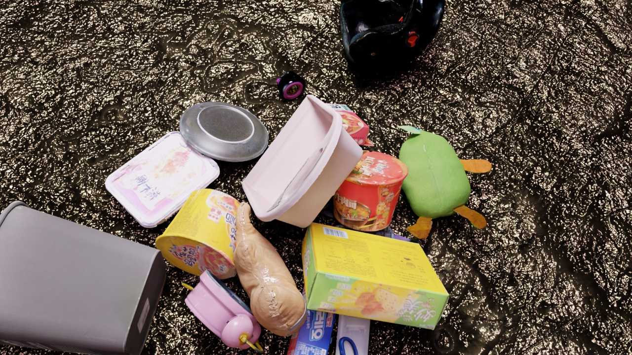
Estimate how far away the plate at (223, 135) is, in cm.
90.4
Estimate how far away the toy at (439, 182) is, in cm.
88.3
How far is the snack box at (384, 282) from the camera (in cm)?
73.4
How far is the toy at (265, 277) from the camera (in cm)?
72.4
